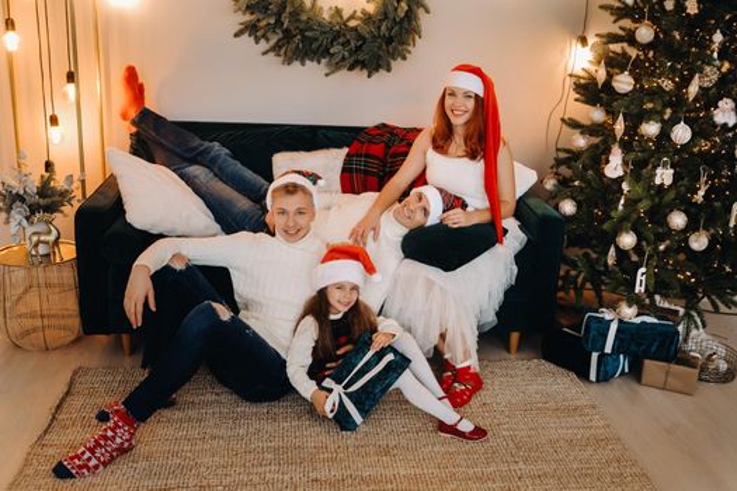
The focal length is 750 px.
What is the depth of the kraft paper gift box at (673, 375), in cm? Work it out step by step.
Edge pixels: (639, 374), (698, 379)
Physical span ≈ 22.9 cm
Apparent span = √((698 − 639)² + (379 − 374)²) = 59 px
Distance = focal length × physical span ÷ apparent span = 750 × 22.9 ÷ 59 = 291.1 cm
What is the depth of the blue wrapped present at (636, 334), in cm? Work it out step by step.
Edge pixels: (581, 331), (679, 340)
Physical span ≈ 38.2 cm
Apparent span = √((679 − 581)² + (340 − 331)²) = 98 px
Distance = focal length × physical span ÷ apparent span = 750 × 38.2 ÷ 98 = 292.3 cm
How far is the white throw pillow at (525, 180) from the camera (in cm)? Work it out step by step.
Edge pixels: (516, 161), (519, 198)
Physical span ≈ 16.5 cm
Apparent span = √((519 − 516)² + (198 − 161)²) = 37 px
Distance = focal length × physical span ÷ apparent span = 750 × 16.5 ÷ 37 = 334.5 cm
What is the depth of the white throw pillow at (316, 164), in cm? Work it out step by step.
Edge pixels: (271, 168), (341, 168)
Physical span ≈ 32.2 cm
Apparent span = 341 − 271 = 70 px
Distance = focal length × physical span ÷ apparent span = 750 × 32.2 ÷ 70 = 345.0 cm
